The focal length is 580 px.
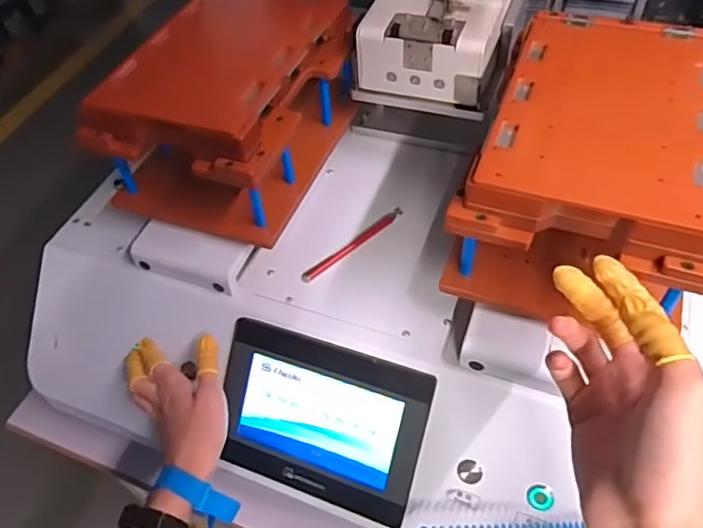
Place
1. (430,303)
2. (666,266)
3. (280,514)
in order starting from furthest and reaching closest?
1. (280,514)
2. (430,303)
3. (666,266)

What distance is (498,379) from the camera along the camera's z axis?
504 millimetres

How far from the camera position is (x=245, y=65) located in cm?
59.4

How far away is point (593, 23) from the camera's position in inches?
20.88

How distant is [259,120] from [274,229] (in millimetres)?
120

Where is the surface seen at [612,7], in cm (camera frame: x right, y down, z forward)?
(56.7, -55.9, 127.2)

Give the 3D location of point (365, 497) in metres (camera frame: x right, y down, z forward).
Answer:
(0.013, 0.212, 0.535)

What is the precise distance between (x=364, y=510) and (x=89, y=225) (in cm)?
42.5

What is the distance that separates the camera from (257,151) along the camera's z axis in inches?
19.36

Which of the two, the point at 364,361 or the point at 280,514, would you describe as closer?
the point at 364,361

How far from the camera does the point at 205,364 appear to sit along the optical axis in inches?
20.84

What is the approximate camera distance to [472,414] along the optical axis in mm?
512

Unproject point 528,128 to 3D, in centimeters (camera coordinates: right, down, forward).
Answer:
(13.8, -10.6, 45.7)

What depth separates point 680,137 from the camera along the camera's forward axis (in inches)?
17.25

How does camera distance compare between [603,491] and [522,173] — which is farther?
[522,173]

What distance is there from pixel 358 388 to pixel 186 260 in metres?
0.215

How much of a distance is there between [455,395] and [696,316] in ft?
0.755

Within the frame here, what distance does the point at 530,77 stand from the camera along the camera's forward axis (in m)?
0.493

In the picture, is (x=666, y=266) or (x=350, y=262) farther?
(x=350, y=262)

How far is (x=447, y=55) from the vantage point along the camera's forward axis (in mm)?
550

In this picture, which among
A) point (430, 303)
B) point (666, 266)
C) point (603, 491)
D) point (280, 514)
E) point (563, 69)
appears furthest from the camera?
point (280, 514)

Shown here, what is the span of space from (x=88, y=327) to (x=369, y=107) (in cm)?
42.3

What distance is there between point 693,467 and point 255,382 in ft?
1.270
